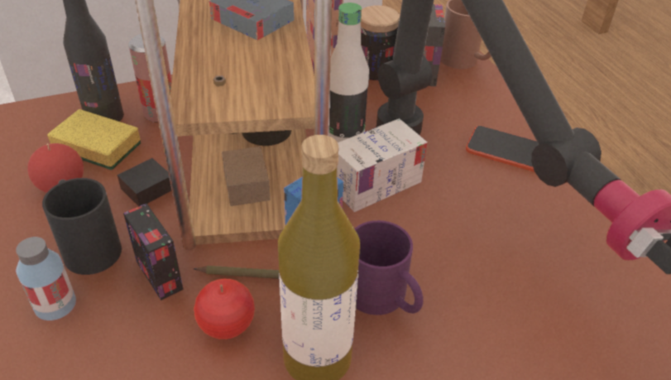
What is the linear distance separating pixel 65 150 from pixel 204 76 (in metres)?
0.246

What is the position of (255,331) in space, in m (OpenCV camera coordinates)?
(-0.092, 0.163, 0.754)

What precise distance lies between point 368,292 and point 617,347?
293 mm

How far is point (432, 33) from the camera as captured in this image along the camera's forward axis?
3.496ft

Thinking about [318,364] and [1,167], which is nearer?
[318,364]

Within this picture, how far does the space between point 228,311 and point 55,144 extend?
0.379 m

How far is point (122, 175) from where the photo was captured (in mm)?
906

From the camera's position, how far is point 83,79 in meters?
0.965

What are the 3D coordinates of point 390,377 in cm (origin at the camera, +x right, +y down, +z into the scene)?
(6.1, 20.4, 71.5)

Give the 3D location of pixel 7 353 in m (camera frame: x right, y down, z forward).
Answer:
(-0.364, 0.180, 0.725)

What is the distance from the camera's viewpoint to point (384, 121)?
1003 millimetres

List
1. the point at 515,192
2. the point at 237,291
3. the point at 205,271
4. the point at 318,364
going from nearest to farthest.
the point at 318,364 → the point at 237,291 → the point at 205,271 → the point at 515,192

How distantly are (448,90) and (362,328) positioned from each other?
0.521 metres

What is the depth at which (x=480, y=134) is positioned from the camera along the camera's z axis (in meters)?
1.024

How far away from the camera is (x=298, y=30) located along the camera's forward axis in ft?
2.877

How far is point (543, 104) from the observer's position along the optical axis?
77.2 cm

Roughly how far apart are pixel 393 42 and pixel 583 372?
611 millimetres

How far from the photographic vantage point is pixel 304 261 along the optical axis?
0.576 m

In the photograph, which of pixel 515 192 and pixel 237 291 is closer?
pixel 237 291

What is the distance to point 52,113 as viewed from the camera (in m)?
1.051

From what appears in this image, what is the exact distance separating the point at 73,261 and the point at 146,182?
0.502ft

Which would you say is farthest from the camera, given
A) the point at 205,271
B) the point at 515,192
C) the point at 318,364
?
the point at 515,192
